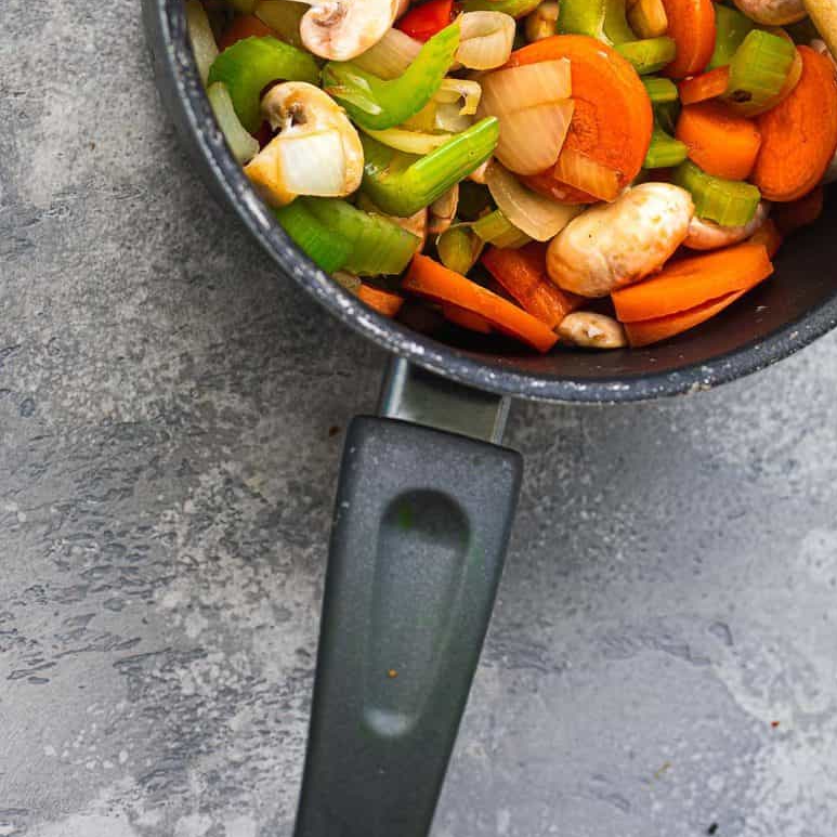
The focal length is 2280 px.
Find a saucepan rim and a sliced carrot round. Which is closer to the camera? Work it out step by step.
Saucepan rim: at (217, 146), depth ~ 49.7 cm
Sliced carrot round: at (596, 113), depth ~ 54.9 cm
Compare the depths: 49.7 < 54.9
Closer: saucepan rim
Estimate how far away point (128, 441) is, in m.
0.587
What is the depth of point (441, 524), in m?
0.517
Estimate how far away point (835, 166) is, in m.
0.575
